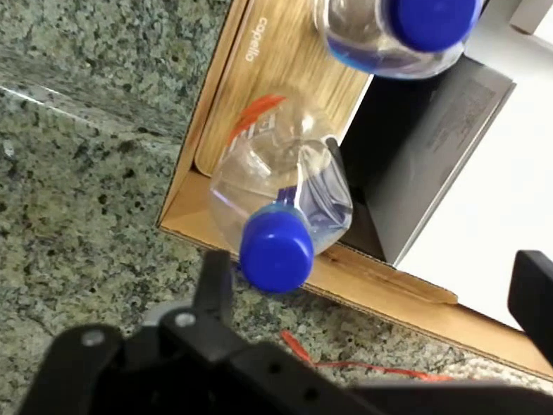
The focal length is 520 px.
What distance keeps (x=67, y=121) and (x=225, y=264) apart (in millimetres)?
329

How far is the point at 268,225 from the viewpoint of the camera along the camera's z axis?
205 mm

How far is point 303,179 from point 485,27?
188mm

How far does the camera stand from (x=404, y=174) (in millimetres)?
397

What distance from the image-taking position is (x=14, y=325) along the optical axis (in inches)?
19.98

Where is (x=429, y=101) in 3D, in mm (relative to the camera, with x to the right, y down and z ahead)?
(121, -84, 412)

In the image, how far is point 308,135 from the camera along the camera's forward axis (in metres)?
0.263

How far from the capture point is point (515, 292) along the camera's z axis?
15.9 centimetres

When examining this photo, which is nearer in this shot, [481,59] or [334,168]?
[334,168]

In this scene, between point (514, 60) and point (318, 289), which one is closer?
point (318, 289)

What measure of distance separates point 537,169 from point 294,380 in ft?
0.924

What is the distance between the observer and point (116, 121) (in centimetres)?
43.3

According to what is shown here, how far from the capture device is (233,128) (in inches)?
14.43

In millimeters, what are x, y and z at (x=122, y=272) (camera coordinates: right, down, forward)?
(-143, 60, 479)

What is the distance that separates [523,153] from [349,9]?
0.476 feet

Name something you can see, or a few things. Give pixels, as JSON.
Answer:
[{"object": "red string", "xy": [296, 347]}]

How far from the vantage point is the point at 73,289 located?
1.604ft

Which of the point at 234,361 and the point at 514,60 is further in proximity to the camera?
the point at 514,60
